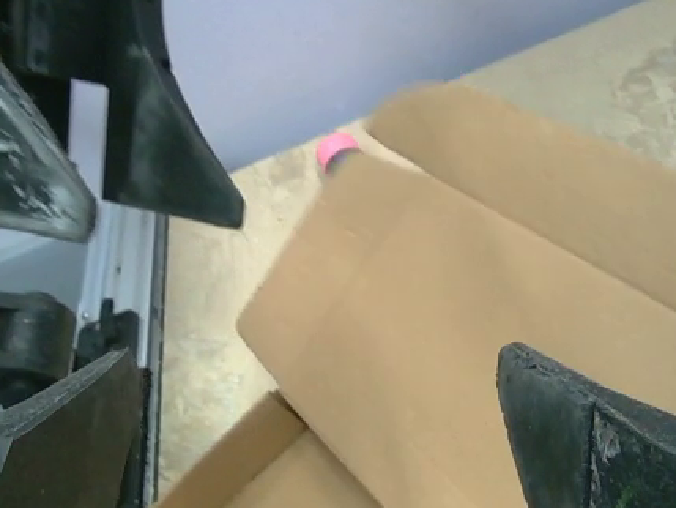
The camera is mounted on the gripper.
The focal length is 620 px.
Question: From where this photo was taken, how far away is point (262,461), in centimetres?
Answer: 46.4cm

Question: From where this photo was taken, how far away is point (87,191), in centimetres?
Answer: 17.7cm

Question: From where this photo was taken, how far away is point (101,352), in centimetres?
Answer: 58.5cm

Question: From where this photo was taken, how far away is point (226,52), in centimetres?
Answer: 62.2cm

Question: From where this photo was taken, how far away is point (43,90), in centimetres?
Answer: 25.7cm

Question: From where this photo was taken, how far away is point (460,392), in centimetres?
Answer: 36.1cm

